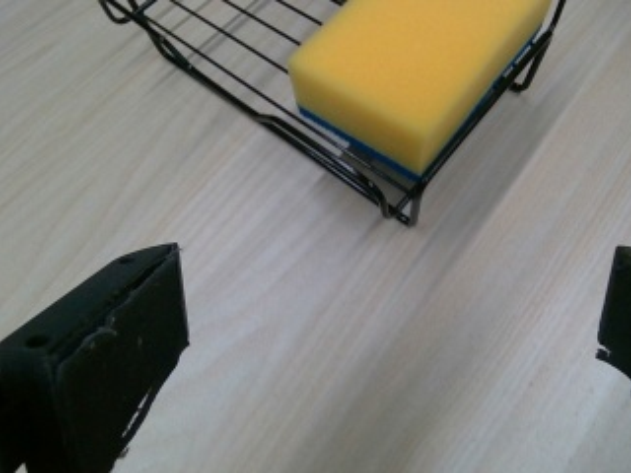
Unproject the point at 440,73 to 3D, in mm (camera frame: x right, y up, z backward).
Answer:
(48, 62, -160)

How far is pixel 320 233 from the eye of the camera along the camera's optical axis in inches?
8.54

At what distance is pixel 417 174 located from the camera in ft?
0.562

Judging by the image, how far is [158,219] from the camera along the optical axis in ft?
0.767

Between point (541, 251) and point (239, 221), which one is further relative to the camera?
point (239, 221)

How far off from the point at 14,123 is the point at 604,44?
0.361 metres

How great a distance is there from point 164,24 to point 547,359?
0.307 m

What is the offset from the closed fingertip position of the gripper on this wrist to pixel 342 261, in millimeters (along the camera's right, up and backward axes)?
(-6, -4, -97)

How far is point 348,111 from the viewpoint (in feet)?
0.561

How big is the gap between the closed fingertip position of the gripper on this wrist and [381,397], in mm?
93

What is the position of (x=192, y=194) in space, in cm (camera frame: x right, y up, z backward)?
(-6.6, 2.3, -23.7)

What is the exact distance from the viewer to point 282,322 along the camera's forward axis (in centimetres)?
20.2

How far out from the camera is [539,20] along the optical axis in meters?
0.177

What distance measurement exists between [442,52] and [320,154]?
0.087 m

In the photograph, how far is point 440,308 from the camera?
19.3cm

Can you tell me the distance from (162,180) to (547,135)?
212 mm

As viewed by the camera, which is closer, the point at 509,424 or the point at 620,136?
the point at 509,424

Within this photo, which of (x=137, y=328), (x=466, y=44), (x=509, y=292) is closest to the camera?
(x=137, y=328)

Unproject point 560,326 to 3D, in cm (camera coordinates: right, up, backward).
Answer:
(11.0, -4.0, -18.1)

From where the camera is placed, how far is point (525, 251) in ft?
0.647

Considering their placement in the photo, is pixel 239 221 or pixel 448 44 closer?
pixel 448 44

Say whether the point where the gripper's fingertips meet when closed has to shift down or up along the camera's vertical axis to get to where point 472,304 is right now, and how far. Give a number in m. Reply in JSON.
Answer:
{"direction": "down", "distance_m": 0.024}

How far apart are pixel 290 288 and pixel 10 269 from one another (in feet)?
0.487

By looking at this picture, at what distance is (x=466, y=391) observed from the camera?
17.7cm

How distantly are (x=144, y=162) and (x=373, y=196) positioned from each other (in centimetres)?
13.2

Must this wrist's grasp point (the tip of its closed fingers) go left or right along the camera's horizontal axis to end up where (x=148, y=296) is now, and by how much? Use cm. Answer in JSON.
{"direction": "left", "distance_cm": 4.8}

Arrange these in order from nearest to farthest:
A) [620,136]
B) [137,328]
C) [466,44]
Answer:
[137,328] < [466,44] < [620,136]
